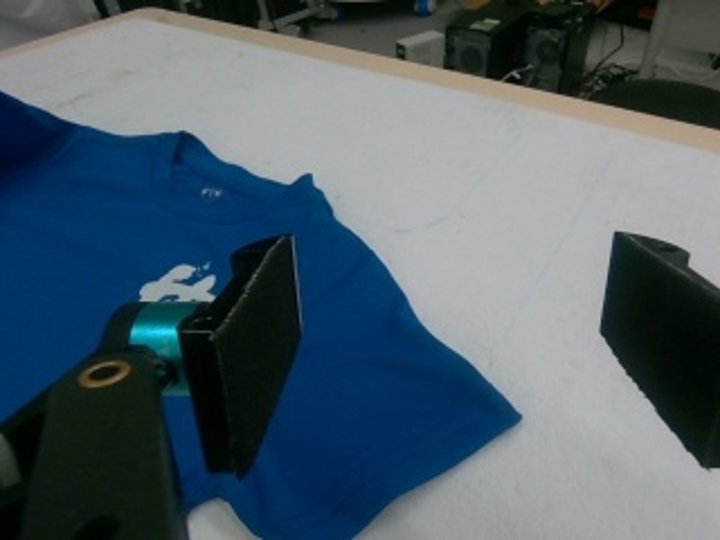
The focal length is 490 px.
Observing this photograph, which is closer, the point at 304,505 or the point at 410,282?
the point at 304,505

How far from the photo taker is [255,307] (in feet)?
0.279

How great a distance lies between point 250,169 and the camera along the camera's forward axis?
1.237 feet

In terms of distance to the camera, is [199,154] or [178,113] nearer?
[199,154]

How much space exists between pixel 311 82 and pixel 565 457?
0.416m

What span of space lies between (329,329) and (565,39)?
1.659 metres

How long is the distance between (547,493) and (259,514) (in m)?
0.110

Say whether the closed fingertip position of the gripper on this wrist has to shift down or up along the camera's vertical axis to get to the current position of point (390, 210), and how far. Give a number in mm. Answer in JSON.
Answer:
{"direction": "up", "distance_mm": 46}

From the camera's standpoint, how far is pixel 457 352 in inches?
9.27

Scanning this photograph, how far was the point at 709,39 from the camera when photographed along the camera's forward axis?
4.543ft

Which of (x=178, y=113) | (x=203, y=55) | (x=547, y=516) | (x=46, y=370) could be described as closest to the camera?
(x=547, y=516)

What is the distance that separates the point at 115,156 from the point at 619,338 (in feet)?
1.330

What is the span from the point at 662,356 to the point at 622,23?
8.810 feet

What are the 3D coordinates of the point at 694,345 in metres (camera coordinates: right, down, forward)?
(0.053, 0.012, 0.073)

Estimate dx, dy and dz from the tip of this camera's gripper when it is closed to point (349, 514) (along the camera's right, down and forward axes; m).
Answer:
(-0.022, 0.084, 0.070)

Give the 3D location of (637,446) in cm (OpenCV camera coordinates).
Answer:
(11.5, 7.3, 19.2)

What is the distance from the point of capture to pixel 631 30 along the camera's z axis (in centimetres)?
216.3

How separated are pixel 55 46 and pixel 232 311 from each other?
71.7 centimetres

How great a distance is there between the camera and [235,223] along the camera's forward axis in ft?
1.050

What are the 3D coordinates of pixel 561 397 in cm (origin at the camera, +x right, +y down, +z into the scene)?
(9.0, 5.7, 21.2)

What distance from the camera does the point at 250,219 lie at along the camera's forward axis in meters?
0.320

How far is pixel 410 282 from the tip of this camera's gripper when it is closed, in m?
0.163

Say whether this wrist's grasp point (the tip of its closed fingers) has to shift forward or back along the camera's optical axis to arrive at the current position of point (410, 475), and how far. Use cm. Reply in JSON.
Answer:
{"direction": "forward", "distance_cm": 7.8}

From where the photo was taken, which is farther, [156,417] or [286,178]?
[286,178]

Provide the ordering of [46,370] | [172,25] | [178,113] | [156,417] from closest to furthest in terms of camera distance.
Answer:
[156,417], [46,370], [178,113], [172,25]

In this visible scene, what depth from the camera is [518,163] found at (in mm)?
349

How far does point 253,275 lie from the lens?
87mm
